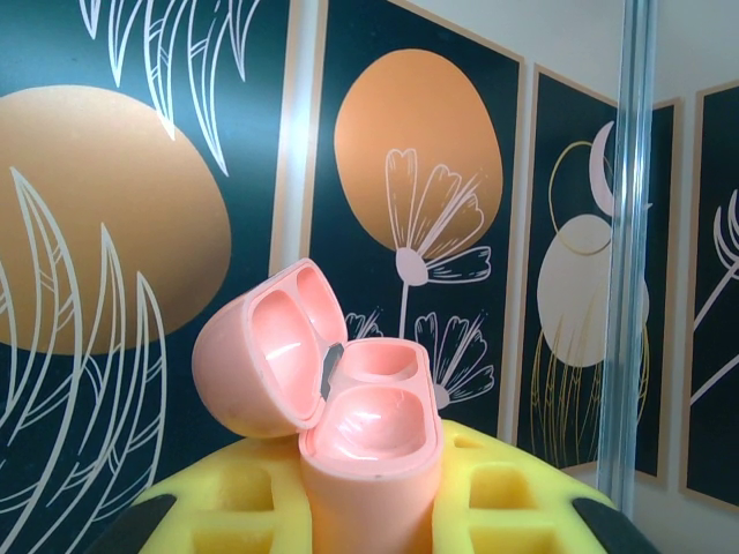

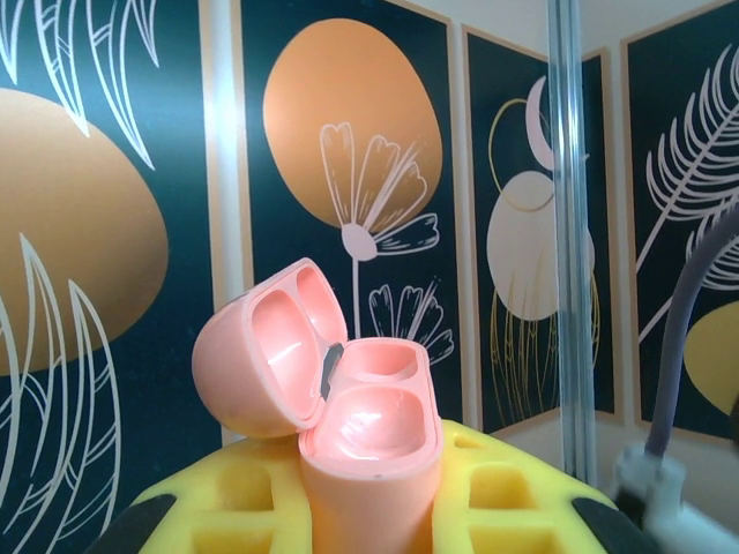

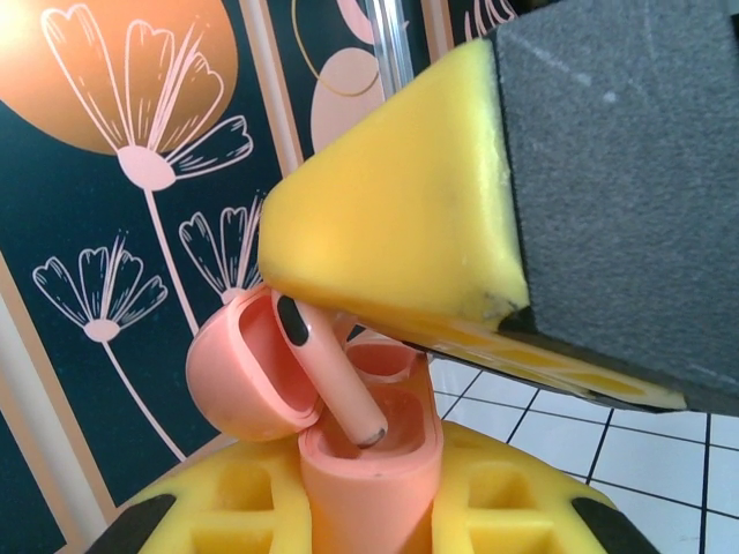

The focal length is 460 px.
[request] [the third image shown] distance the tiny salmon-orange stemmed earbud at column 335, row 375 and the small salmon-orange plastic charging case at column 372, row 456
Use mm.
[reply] 14 mm
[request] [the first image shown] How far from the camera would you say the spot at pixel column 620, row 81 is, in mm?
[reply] 791 mm
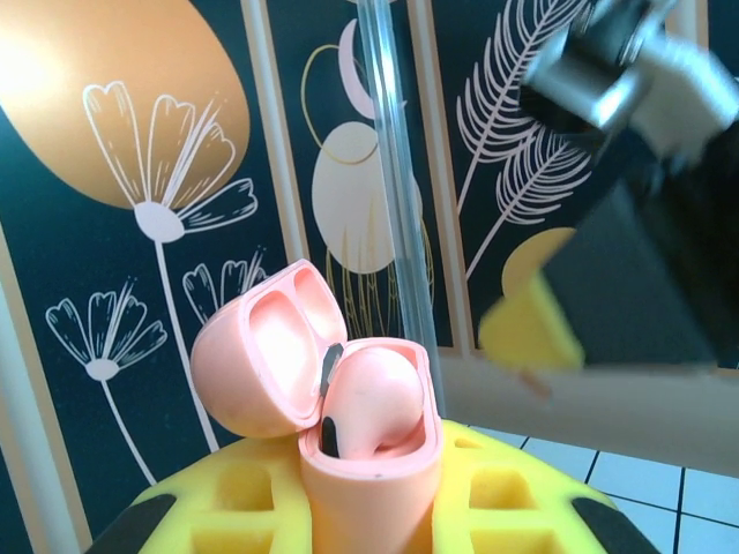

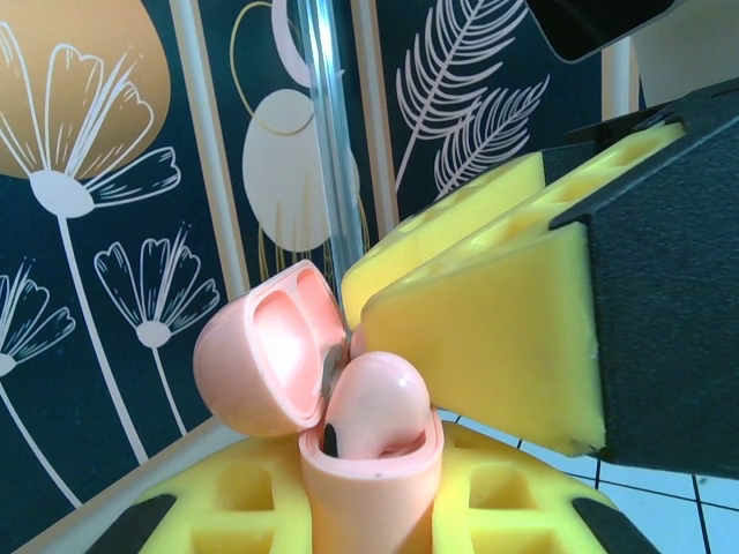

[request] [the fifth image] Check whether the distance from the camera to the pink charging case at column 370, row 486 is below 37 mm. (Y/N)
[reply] N
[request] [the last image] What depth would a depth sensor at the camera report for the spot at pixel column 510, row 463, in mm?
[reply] 71 mm
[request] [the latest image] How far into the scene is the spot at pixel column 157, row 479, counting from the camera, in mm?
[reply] 508 mm
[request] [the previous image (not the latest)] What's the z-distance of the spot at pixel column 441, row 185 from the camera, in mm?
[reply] 784 mm
